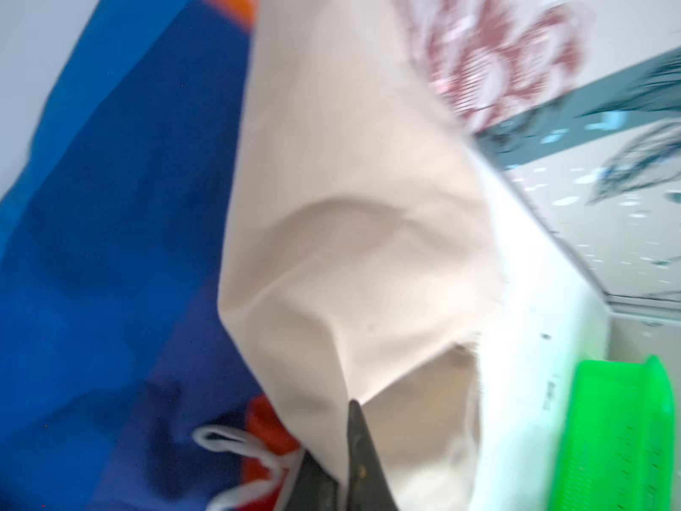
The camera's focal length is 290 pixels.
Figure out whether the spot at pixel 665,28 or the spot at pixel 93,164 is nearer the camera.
The spot at pixel 93,164
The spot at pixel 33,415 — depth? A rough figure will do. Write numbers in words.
Thirteen centimetres
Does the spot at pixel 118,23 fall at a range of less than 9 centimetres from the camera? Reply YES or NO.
NO
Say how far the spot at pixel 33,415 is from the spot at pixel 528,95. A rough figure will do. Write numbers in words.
Forty-five centimetres
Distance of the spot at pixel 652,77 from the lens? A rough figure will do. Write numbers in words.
Twenty-six centimetres
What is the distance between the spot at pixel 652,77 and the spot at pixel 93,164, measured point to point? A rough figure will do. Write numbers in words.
Forty-four centimetres
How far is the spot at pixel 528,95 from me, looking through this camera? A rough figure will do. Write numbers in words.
Thirty-one centimetres
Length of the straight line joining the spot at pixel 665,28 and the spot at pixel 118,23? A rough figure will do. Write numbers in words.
Thirty-nine centimetres
